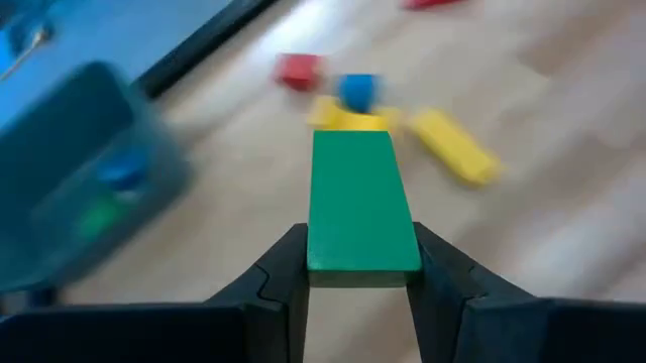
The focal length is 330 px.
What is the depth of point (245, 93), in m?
0.342
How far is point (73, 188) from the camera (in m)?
0.359
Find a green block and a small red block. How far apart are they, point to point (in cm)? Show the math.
Green block: at (361, 241), depth ≈ 8.8 cm
Small red block: at (297, 72), depth ≈ 30.4 cm
Offset across the image ≈ 12.5 cm
Depth offset = 30.4 - 8.8 = 21.6 cm
Total distance = sqrt(offset across the image^2 + depth offset^2) = sqrt(12.5^2 + 21.6^2) = 25.0 cm
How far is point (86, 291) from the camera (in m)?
0.312
